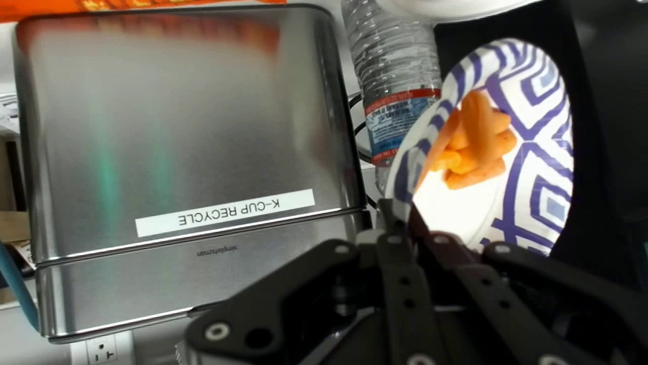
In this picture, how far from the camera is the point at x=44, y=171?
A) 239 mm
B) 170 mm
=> A
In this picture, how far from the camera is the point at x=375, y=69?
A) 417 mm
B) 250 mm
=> B
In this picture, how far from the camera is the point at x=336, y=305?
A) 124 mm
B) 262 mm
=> A
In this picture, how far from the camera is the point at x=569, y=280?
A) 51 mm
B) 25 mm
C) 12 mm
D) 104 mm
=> D
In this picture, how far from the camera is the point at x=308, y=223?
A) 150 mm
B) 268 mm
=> B
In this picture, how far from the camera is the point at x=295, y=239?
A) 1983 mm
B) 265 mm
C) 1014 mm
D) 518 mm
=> B
